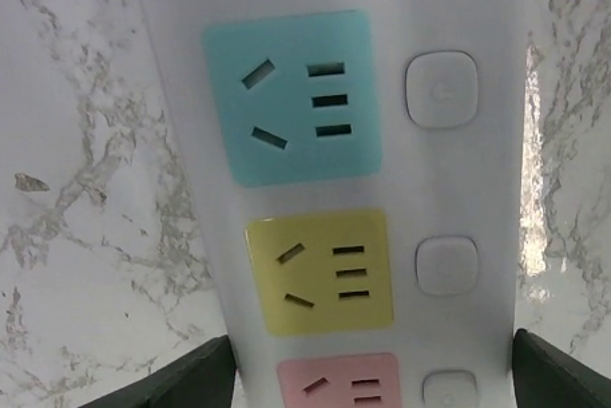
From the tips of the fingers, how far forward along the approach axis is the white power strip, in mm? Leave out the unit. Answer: 19
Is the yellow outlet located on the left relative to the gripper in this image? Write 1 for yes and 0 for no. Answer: 1
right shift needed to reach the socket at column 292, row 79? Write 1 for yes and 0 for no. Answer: 0
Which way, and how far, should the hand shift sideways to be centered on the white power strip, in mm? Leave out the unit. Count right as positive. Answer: -5
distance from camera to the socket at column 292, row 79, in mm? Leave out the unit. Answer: 108
